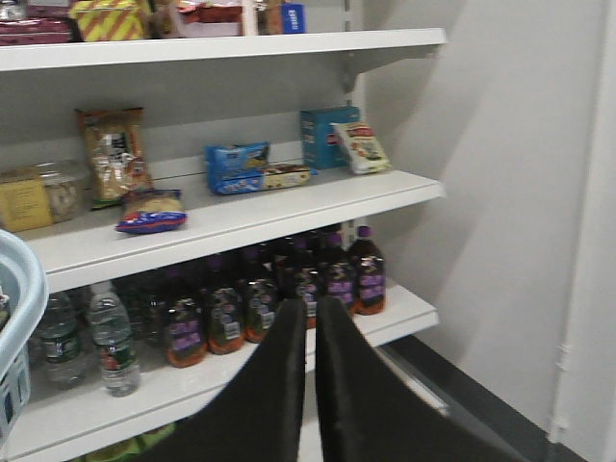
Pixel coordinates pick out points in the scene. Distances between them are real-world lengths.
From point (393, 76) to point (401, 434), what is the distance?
4.445ft

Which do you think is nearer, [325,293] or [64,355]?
[64,355]

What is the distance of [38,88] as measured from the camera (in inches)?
38.69

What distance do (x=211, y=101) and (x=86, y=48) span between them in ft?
1.639

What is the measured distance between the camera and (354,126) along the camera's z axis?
4.065 feet

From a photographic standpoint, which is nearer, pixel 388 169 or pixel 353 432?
pixel 353 432

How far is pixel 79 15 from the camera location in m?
0.758

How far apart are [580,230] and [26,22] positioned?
1.034 meters

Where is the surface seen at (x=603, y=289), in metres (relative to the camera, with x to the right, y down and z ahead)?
(0.582, 0.141, 0.940)

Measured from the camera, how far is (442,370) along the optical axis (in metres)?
1.368

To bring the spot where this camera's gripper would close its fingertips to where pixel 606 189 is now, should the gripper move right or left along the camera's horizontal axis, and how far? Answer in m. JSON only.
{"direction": "right", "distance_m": 0.565}

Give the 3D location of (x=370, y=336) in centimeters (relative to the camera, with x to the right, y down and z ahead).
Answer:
(16.3, 30.6, 122.1)

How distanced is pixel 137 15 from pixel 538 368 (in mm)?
1107

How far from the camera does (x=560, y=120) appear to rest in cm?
95.9

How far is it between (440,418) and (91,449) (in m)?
0.920

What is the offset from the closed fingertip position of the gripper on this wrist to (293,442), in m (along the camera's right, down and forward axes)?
(-0.002, -0.001, -0.059)

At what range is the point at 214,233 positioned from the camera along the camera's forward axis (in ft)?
2.798

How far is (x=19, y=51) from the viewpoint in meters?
0.655

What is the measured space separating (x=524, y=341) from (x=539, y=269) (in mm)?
189

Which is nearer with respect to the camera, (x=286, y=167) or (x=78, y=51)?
(x=78, y=51)

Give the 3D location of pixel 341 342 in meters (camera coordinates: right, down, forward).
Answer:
(0.007, 0.024, 0.090)

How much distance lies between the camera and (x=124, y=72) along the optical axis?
105.0 cm

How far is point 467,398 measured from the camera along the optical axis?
129.7 centimetres

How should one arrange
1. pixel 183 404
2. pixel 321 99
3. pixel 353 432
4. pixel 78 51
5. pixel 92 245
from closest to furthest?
pixel 353 432
pixel 78 51
pixel 92 245
pixel 183 404
pixel 321 99

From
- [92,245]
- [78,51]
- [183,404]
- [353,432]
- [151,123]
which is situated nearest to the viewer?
[353,432]

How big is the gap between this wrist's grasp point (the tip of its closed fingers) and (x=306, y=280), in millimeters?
945

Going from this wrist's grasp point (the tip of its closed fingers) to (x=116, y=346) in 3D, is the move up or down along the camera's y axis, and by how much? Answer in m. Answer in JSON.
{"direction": "down", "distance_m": 0.200}
